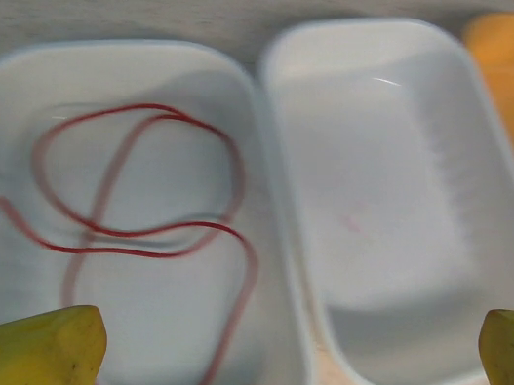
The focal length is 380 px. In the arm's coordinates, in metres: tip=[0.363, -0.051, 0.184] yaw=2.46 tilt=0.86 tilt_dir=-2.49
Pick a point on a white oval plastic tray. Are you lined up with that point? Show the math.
White oval plastic tray: at (165, 308)
Where the gripper would land, going straight down: (225, 329)
Gap right in the picture ≈ -0.039 m
Gap up in the picture ≈ 0.012 m
Picture right, in the arm's axes = (cos(yaw), sin(yaw)) = (cos(2.46), sin(2.46)) = (-0.777, 0.630)
Picture up, in the arm's axes = (-sin(yaw), cos(yaw)) = (-0.630, -0.777)
Move = gap right · picture right + gap up · picture up = -0.039 · (-0.777, 0.630) + 0.012 · (-0.630, -0.777) = (0.023, -0.034) m
Target = tip + move = (0.363, -0.051) + (0.023, -0.034) = (0.386, -0.085) m
Distance to move = √(0.023² + (-0.034)²) = 0.041 m
Lined up (within 0.02 m)? 0.041 ≥ 0.02, so no
